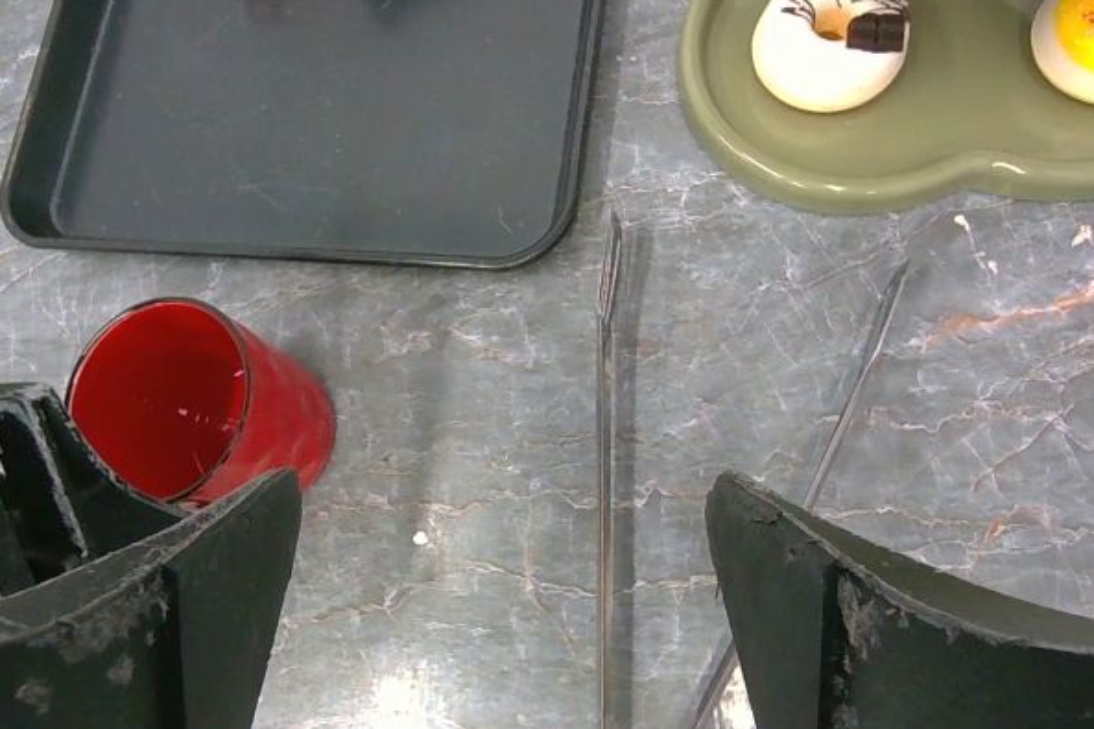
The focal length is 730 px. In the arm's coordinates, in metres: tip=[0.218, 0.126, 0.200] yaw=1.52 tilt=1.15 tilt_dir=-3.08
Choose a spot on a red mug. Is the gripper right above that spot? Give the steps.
Red mug: at (190, 408)
Spot straight below the gripper: (599, 541)
Error right in the picture ~ -0.203 m
Error up in the picture ~ 0.070 m
Picture right, in the arm's axes = (cos(yaw), sin(yaw)) = (cos(1.52), sin(1.52)) = (0.051, 0.999)
Picture up, in the arm's axes = (-sin(yaw), cos(yaw)) = (-0.999, 0.051)
Move = error right * picture right + error up * picture up = -0.203 * (0.051, 0.999) + 0.070 * (-0.999, 0.051) = (-0.080, -0.199) m
Goal = tip + move = (0.218, 0.126) + (-0.080, -0.199) = (0.138, -0.073) m
Length of the move = sqrt((-0.080)**2 + (-0.199)**2) = 0.214 m
Lined up (within 0.02 m)? 0.214 >= 0.02, so no
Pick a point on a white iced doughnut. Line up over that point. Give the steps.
White iced doughnut: at (831, 39)
Spot straight below the gripper: (599, 541)
Error right in the picture ~ 0.118 m
Error up in the picture ~ 0.221 m
Picture right, in the arm's axes = (cos(yaw), sin(yaw)) = (cos(1.52), sin(1.52)) = (0.051, 0.999)
Picture up, in the arm's axes = (-sin(yaw), cos(yaw)) = (-0.999, 0.051)
Move = error right * picture right + error up * picture up = 0.118 * (0.051, 0.999) + 0.221 * (-0.999, 0.051) = (-0.215, 0.129) m
Goal = tip + move = (0.218, 0.126) + (-0.215, 0.129) = (0.003, 0.255) m
Length of the move = sqrt((-0.215)**2 + 0.129**2) = 0.251 m
Already lined up (within 0.02 m)? 0.251 >= 0.02, so no
